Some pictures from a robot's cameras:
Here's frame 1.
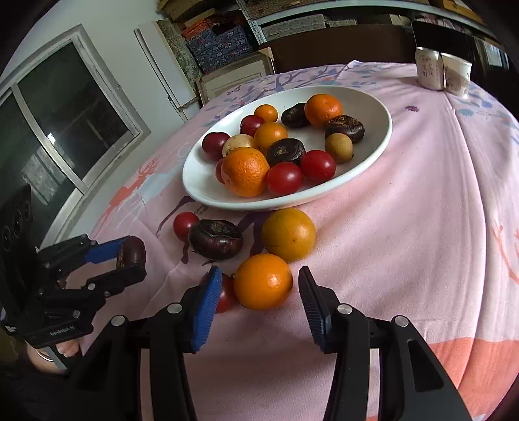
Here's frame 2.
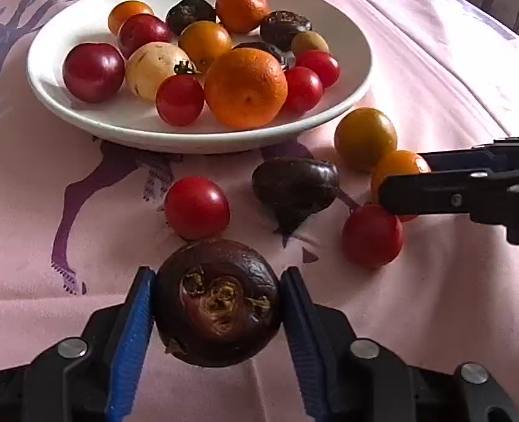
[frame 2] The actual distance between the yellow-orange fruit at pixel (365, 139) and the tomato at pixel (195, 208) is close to 10.2 cm.
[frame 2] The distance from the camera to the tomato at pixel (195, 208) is 16.5 cm.
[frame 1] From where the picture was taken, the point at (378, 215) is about 13.5 cm away.
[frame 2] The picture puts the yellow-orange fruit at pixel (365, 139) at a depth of 20.0 cm.
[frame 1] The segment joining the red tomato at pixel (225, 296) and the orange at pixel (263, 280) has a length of 3.6 cm.
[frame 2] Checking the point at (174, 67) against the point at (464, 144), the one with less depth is the point at (174, 67).
